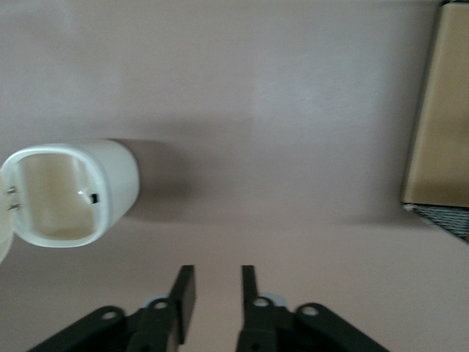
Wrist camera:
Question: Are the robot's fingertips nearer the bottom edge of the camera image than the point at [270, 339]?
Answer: no

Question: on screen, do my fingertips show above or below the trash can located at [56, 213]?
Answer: below

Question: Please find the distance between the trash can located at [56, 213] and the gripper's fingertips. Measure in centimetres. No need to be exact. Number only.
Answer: 33

